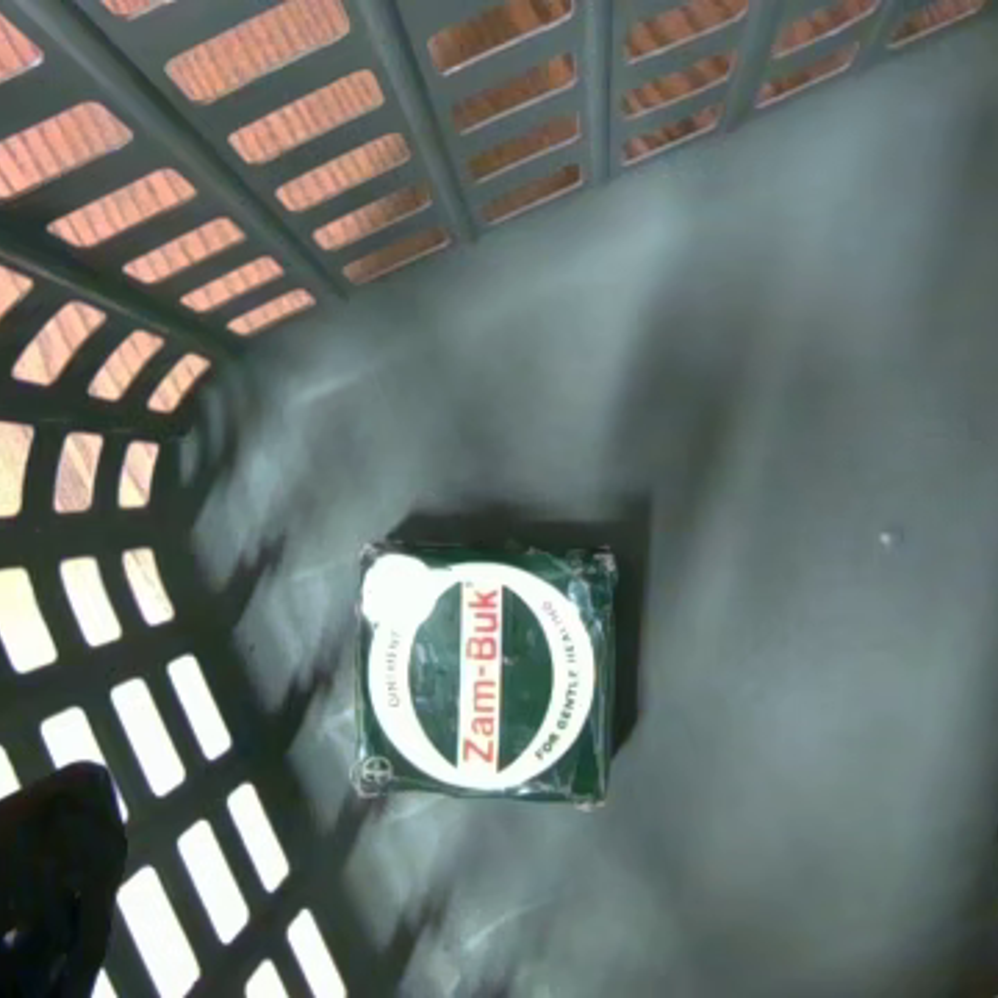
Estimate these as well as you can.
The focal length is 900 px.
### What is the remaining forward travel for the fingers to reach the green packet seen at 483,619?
About 11.5 cm, forward only.

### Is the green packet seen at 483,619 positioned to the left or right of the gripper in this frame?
Going by the photo, left.

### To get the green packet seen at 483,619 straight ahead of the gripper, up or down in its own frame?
It's down in the gripper's frame.

